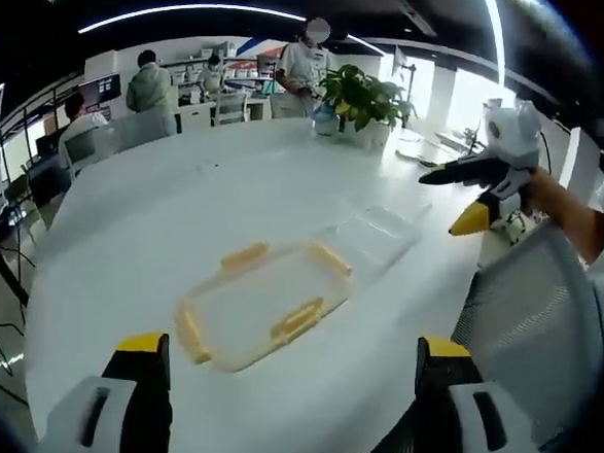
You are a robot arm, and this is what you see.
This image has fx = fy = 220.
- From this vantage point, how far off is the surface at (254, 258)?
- 27.4 centimeters
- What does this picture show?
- A wide-angle view of a large white table in an office-like room, with a clear tray-like item with yellowish pieces around its edge, a clear plastic bag, a leafy green plant, gripper fingers at the edges, and several people in the background.
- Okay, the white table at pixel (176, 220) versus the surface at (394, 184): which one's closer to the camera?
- the white table at pixel (176, 220)
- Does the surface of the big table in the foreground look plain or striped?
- Plain
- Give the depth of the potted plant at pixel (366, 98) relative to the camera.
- 67.4 centimeters
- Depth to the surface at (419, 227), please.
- 37.0 centimeters
